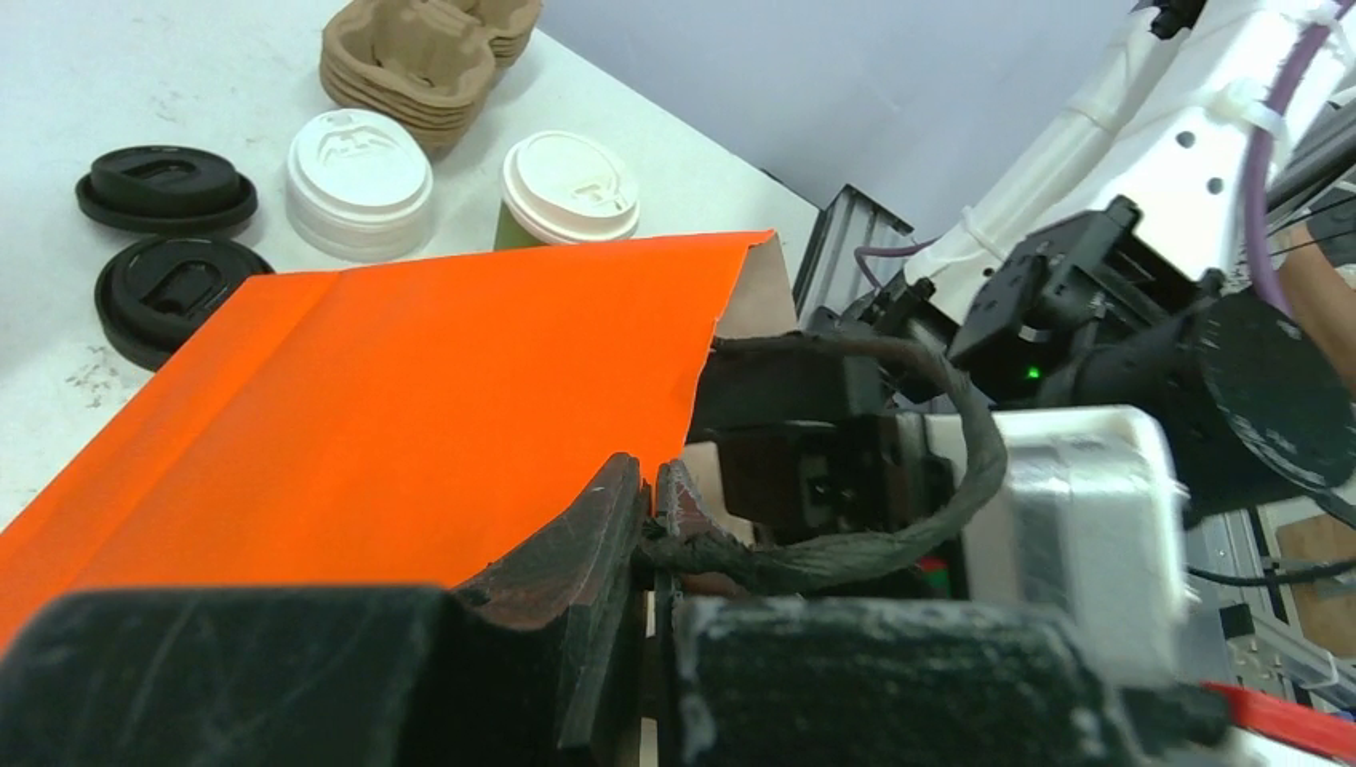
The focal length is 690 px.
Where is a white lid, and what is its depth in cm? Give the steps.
Location: (571, 190)
Edge pixels: (504, 186), (637, 186)
Apparent size = 637 − 504 = 133 px
Actual size ≈ 8.2 cm
Depth = focal length × actual size ÷ apparent size = 690 × 8.2 ÷ 133 = 42.5 cm
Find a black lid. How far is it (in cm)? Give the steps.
Location: (171, 278)
Edge pixels: (107, 337), (222, 240)
Apparent size = √((222 − 107)² + (337 − 240)²) = 150 px
Actual size ≈ 7.9 cm
Depth = focal length × actual size ÷ apparent size = 690 × 7.9 ÷ 150 = 36.3 cm
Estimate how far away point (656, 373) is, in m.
0.19
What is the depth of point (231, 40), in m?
0.52
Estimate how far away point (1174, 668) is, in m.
0.12
